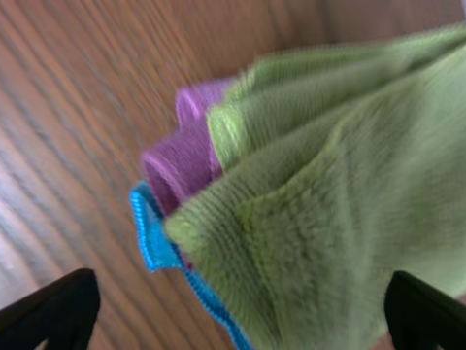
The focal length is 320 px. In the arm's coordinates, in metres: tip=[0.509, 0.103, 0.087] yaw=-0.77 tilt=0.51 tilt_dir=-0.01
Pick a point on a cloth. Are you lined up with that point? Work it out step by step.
Cloth: at (160, 252)
Going straight down, the gripper lands at: (175, 216)
Error right in the picture: about -0.010 m
Error up in the picture: about -0.017 m
Picture right, in the arm's axes = (cos(yaw), sin(yaw)) = (cos(-0.77), sin(-0.77)) = (0.718, -0.696)
Picture up, in the arm's axes = (-sin(yaw), cos(yaw)) = (0.696, 0.718)
Move = error right * picture right + error up * picture up = -0.010 * (0.718, -0.696) + (-0.017) * (0.696, 0.718) = (-0.019, -0.005) m
New position = tip + move = (0.509, 0.103) + (-0.019, -0.005) = (0.490, 0.098) m
Distance to move = sqrt((-0.019)^2 + (-0.005)^2) = 0.01965 m
Lined up (within 0.02 m)? 0.01965 < 0.02, so yes
